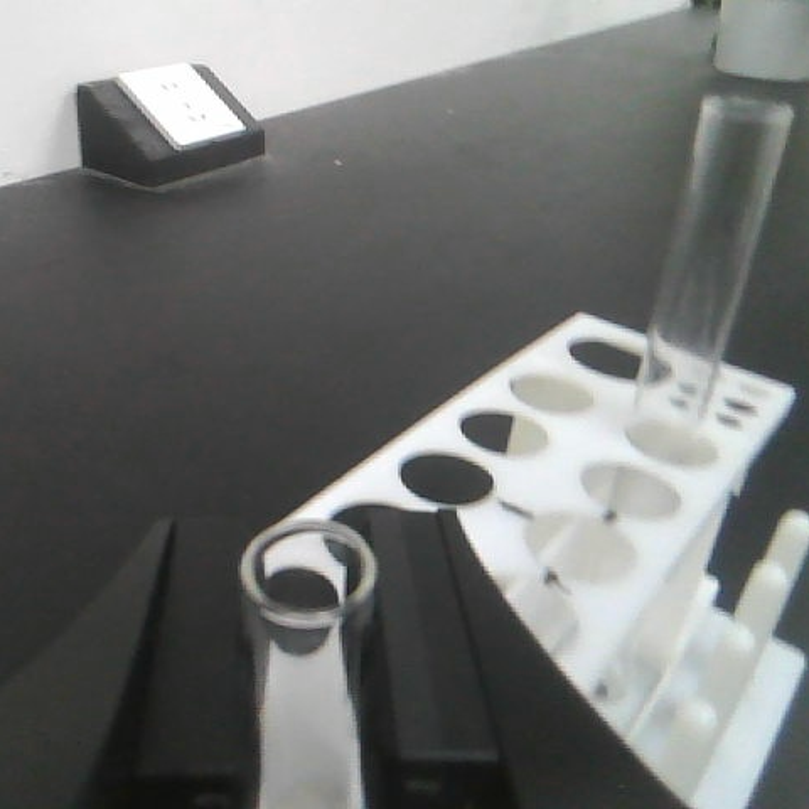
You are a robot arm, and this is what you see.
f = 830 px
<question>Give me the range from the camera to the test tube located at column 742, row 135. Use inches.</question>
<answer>7.2 inches</answer>
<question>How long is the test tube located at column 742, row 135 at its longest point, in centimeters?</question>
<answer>8.3 centimeters</answer>
